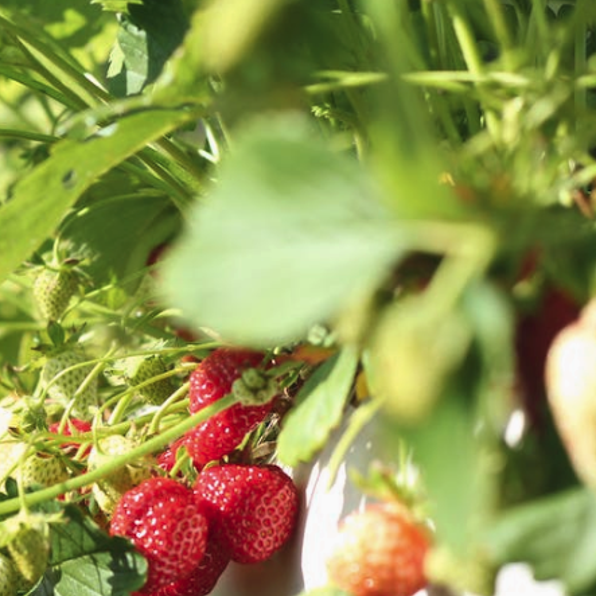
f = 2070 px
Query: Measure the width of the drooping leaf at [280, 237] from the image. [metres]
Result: 0.045 m
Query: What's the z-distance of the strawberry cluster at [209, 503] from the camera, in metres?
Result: 0.598 m
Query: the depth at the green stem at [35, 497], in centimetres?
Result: 57.6 cm
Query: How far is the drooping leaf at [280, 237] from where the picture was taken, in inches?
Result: 16.1 in
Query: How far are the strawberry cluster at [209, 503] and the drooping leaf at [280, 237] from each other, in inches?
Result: 7.9 in
